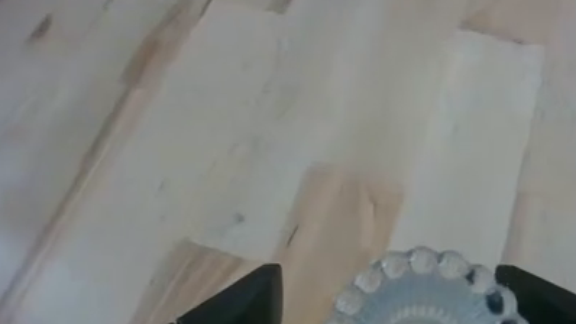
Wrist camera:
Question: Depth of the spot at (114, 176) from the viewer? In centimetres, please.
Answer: 22.6 centimetres.

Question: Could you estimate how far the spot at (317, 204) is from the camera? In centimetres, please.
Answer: 20.9 centimetres.

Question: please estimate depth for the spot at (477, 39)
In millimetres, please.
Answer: 241 millimetres.

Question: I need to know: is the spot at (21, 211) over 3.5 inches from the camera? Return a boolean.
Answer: True

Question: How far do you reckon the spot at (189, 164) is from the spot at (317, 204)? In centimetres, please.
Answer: 6.3 centimetres.

